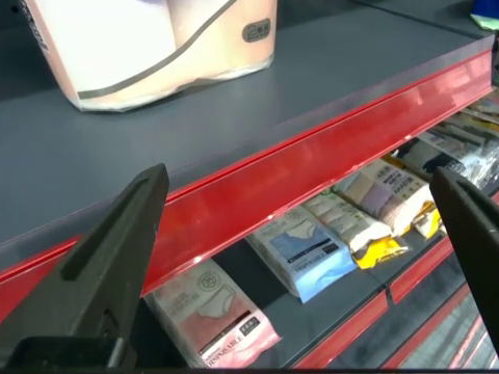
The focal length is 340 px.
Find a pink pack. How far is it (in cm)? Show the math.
Location: (217, 326)
Edge pixels: (176, 345), (247, 296)
Size in the image = sqrt((247 - 176)^2 + (345 - 296)^2) = 86 px
Real size: about 12.4 cm
Distance from the camera = focal length * real size / size in the image = 340 * 12.4 / 86 = 49.0 cm
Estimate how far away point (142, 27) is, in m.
0.198
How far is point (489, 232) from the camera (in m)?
0.091
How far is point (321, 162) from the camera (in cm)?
22.0
